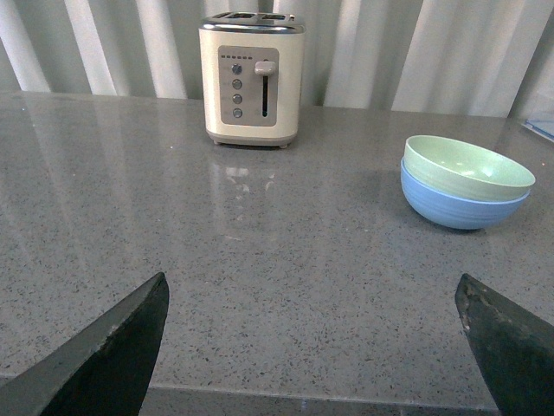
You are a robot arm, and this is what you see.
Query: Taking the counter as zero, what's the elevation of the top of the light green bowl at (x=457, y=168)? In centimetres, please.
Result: about 8.0 cm
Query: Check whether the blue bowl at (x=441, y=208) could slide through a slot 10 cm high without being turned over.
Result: yes
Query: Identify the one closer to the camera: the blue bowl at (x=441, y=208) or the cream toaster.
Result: the blue bowl
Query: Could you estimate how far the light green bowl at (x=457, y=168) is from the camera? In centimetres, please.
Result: about 42.7 cm
